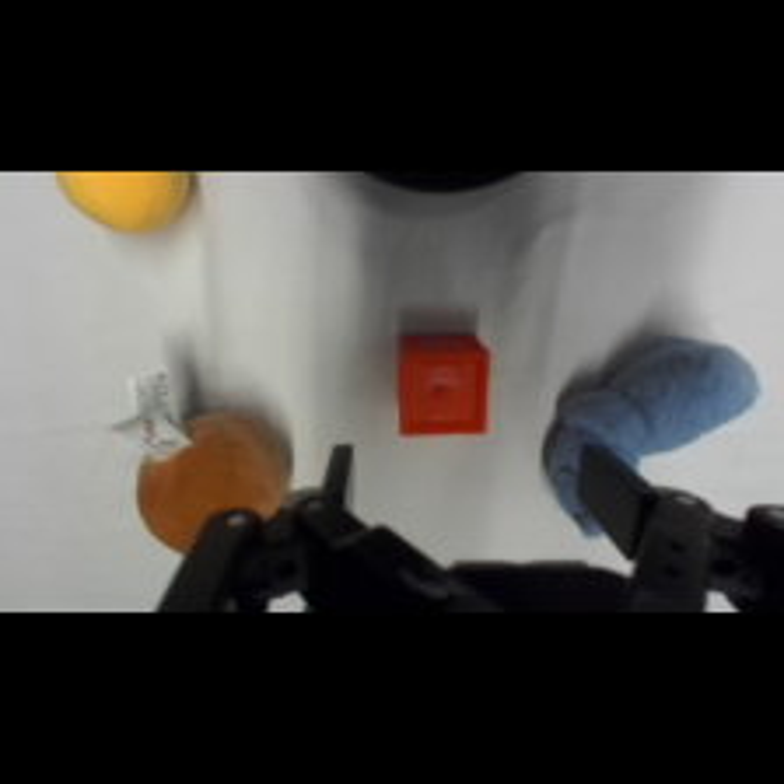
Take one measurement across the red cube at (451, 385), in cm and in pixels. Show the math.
Actual span ~ 5.4 cm
Opposite edges: (400, 385), (484, 385)
Apparent span = 484 - 400 = 84 px
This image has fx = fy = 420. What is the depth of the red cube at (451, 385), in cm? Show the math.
Distance = focal length * actual span / apparent span = 420 * 5.4 / 84 = 27.0 cm
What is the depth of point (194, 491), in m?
0.269
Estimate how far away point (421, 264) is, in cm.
29.5
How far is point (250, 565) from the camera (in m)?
0.097
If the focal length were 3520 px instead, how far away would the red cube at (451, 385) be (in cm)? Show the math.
Distance = focal length * actual span / apparent span = 3520 * 5.4 / 84 = 226.3 cm
